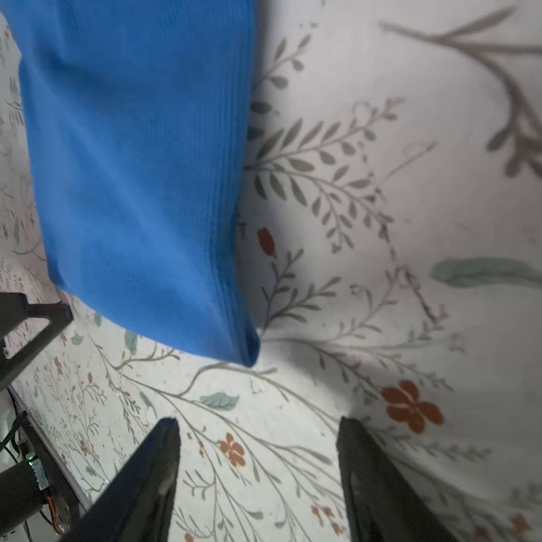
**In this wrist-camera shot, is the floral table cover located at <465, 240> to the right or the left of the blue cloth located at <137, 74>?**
right

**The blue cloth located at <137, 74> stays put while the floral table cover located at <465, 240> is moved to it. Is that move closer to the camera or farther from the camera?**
farther

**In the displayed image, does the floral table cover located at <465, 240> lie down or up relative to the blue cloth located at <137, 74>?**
down

